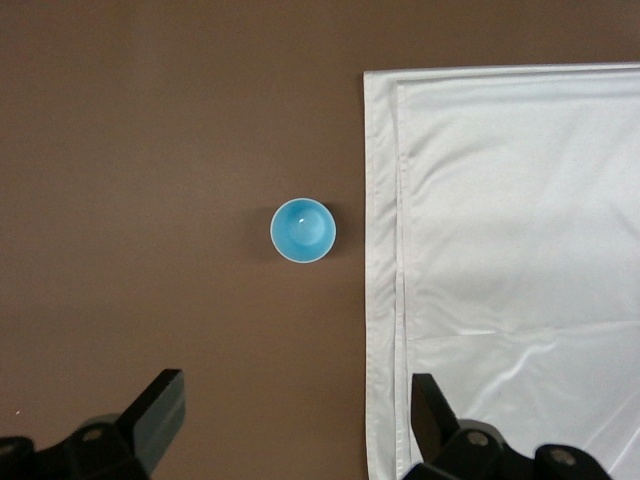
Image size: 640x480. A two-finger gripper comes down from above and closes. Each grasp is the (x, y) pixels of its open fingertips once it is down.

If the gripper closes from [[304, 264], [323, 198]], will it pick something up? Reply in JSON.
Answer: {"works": true}

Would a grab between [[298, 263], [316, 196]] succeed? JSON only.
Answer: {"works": true}

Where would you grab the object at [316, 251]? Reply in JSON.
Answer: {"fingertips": [[302, 193], [308, 264]]}

